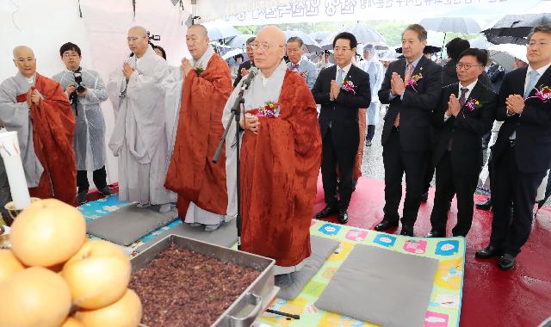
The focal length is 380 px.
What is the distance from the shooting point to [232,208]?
3578 mm

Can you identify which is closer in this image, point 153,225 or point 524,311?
point 524,311

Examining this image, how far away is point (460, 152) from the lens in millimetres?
3357

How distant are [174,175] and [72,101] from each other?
5.87 ft

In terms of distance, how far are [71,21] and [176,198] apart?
7.62 feet

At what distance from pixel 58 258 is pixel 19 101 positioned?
3843 mm

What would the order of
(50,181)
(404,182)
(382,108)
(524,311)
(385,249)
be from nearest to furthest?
(524,311) < (385,249) < (50,181) < (404,182) < (382,108)

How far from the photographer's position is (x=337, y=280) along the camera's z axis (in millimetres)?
2977

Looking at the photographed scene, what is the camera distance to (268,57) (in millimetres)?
2660

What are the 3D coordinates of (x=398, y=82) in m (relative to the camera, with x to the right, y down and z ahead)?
(1.13, -0.75, 3.52)

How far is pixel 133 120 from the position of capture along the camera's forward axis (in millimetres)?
4070

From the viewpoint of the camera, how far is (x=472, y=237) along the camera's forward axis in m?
3.85

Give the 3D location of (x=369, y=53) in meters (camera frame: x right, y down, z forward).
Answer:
(2.22, -2.58, 9.01)

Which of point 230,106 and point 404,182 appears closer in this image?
point 230,106

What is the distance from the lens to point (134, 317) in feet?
3.01

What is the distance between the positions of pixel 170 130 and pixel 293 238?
190 centimetres

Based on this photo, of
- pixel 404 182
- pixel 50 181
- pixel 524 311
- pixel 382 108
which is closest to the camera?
pixel 524 311

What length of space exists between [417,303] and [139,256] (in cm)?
203

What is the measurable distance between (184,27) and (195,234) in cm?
322

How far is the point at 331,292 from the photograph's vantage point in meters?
2.82

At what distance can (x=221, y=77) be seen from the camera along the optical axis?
3578mm

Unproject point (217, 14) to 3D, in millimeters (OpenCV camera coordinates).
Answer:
(-799, -2054, 5270)

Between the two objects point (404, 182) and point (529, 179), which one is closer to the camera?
point (529, 179)
